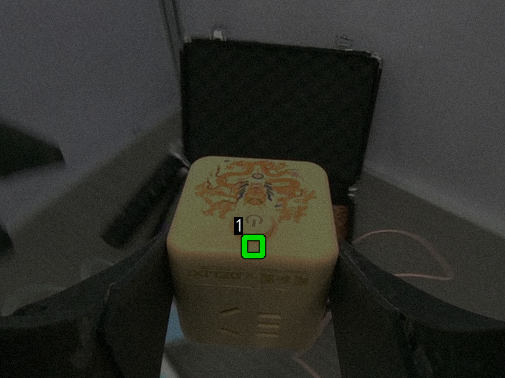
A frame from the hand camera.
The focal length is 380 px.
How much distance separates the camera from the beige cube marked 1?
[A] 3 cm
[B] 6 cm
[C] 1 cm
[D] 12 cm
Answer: D
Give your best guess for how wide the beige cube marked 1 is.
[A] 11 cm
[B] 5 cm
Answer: B
